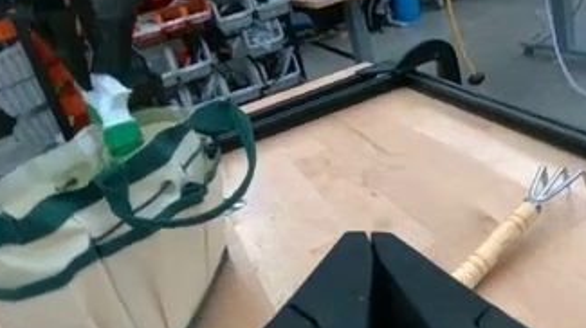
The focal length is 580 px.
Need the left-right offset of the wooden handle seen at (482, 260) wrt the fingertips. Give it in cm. 10.9 cm right
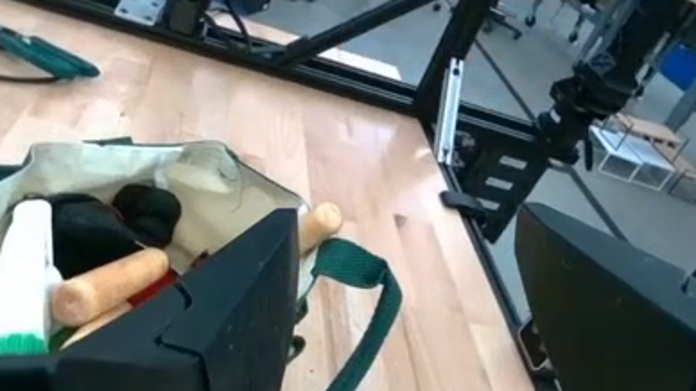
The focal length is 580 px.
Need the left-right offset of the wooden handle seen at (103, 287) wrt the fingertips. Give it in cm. 10.4 cm left
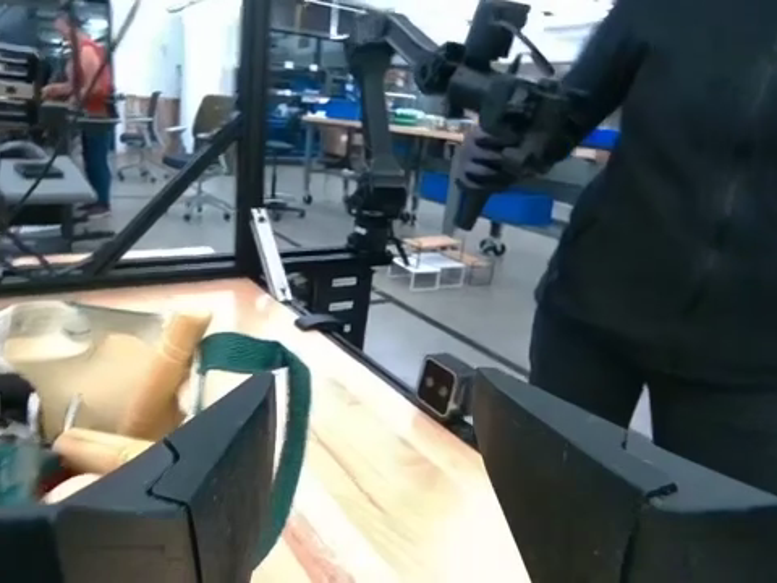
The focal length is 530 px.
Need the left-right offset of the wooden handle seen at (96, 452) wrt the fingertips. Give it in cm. 9.5 cm left
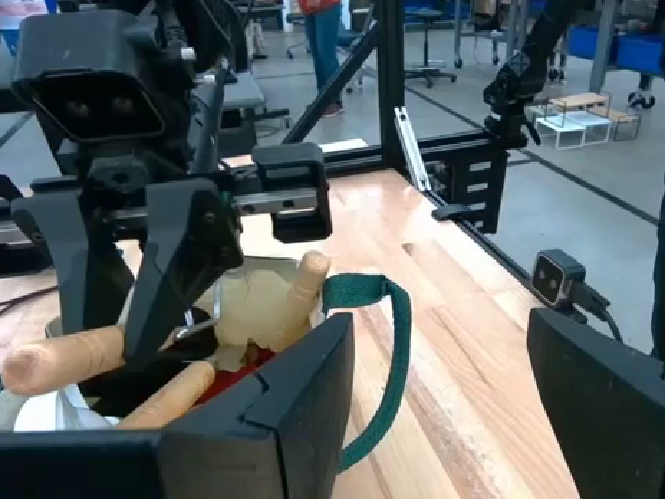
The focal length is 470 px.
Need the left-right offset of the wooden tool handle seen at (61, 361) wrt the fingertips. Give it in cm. 11.3 cm left
